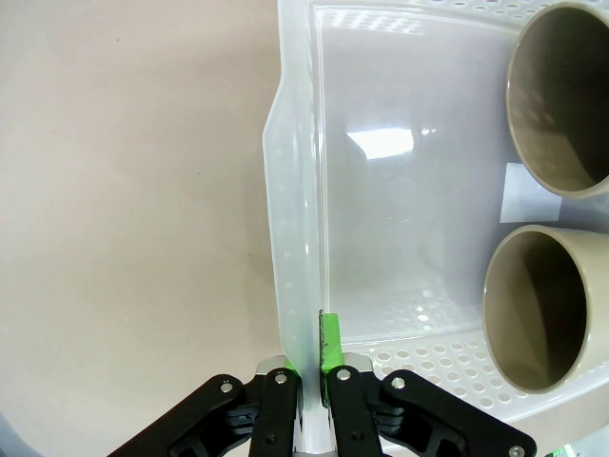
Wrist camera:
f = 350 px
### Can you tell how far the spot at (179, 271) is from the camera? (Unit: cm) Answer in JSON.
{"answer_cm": 19.6}

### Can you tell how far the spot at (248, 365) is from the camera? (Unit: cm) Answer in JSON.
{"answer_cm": 22.1}

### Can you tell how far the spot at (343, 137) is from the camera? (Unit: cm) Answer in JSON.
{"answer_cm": 16.8}

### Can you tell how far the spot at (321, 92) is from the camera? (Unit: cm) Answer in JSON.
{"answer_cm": 16.0}

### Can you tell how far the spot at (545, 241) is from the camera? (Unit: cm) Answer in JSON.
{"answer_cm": 16.9}

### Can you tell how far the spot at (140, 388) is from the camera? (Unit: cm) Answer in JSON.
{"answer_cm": 23.5}

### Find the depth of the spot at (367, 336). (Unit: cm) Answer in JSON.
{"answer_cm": 21.1}

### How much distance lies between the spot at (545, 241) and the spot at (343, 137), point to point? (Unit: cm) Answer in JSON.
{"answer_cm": 13.4}

